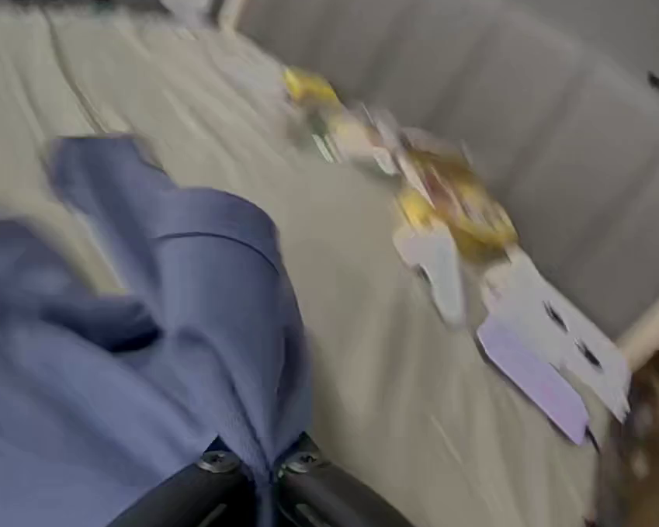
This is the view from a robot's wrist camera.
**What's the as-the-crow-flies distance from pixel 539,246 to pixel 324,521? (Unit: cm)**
About 67.6 centimeters.

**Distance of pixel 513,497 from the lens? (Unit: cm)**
About 30.8 centimeters.

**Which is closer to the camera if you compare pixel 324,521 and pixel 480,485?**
Pixel 324,521.

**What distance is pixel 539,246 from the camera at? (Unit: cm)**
About 65.9 centimeters.

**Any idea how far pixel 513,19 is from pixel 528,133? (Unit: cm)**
About 18.5 centimeters.

